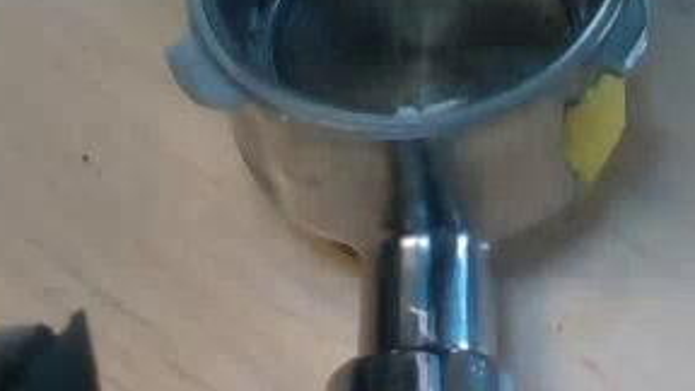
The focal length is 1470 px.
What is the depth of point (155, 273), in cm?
21.5
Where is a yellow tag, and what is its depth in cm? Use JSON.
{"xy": [594, 124], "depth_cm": 19.7}
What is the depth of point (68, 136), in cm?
22.8
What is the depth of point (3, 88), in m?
0.233
